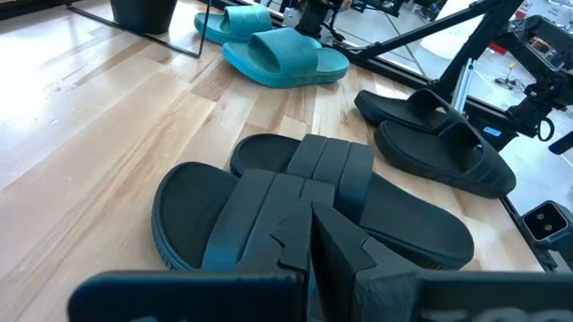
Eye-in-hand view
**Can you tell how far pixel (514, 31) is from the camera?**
675 millimeters

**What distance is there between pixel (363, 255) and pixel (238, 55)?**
442 millimeters

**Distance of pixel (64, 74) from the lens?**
326 millimeters

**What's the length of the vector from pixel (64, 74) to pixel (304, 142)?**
286 millimeters

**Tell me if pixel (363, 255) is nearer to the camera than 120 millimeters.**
yes

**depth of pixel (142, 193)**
250 millimeters

